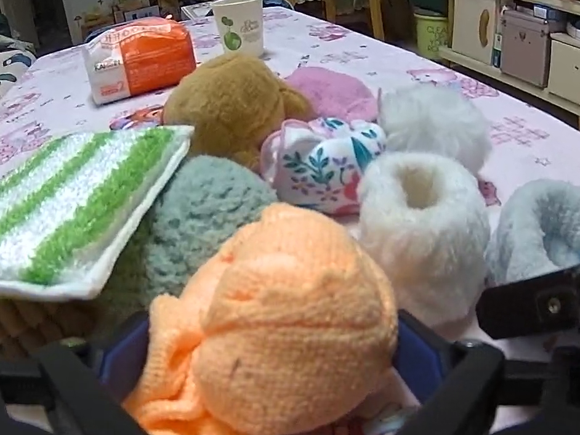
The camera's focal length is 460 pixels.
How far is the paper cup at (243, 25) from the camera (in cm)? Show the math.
Actual size ≈ 5.5 cm
Opposite edges: (215, 26), (263, 25)
Size in the image = sqrt((263 - 215)^2 + (26 - 25)^2) = 48 px
Distance from the camera = focal length * actual size / size in the image = 460 * 5.5 / 48 = 52.7 cm
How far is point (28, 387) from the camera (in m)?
0.081
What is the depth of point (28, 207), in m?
0.146
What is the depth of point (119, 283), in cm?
15.4
